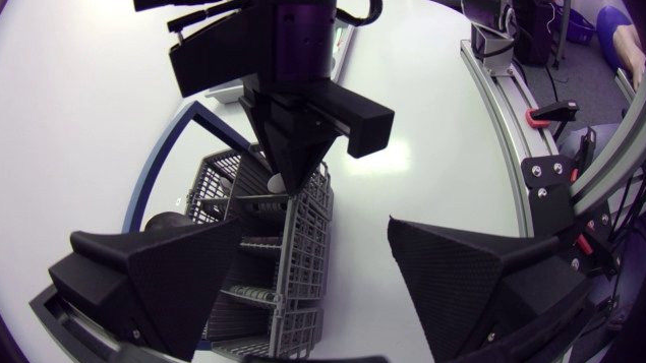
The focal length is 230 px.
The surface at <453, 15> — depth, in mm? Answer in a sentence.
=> The surface at <453, 15> is at a depth of 421 mm.
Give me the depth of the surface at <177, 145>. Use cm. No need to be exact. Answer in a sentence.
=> In camera coordinates, the surface at <177, 145> has a depth of 56 cm.
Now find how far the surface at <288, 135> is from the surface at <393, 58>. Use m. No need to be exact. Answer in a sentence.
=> A string stretched from the surface at <393, 58> to the surface at <288, 135> would measure 0.40 m.
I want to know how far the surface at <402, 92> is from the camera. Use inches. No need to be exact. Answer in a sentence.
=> Looking through the camera, the surface at <402, 92> is about 14 in away.
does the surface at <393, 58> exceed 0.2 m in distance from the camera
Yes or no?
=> yes
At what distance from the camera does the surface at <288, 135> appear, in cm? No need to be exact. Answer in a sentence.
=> Measured from the camera, the surface at <288, 135> is 13 cm away.
